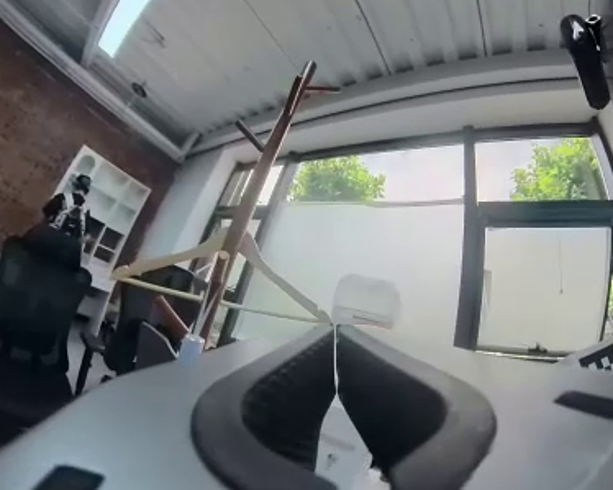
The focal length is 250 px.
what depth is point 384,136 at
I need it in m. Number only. 1.924
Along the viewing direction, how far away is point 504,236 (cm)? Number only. 124.8
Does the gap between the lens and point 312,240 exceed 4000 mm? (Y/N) N
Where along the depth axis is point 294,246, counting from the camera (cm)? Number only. 218.7
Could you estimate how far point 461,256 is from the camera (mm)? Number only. 1368
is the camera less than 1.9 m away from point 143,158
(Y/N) N
